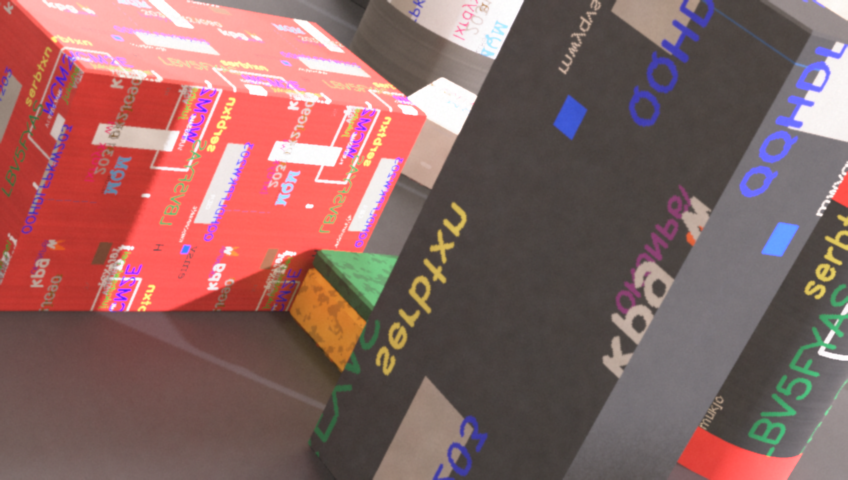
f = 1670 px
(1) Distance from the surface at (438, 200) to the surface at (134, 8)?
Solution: 0.119 metres
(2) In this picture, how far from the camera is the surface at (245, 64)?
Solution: 0.487 metres
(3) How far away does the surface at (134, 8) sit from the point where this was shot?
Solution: 0.488 metres
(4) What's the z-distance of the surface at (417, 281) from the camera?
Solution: 0.436 metres
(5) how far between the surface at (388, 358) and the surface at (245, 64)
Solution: 0.104 metres
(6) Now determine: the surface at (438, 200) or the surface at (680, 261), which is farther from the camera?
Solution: the surface at (438, 200)
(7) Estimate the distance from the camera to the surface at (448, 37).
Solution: 0.765 metres
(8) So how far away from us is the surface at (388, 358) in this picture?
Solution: 0.442 metres
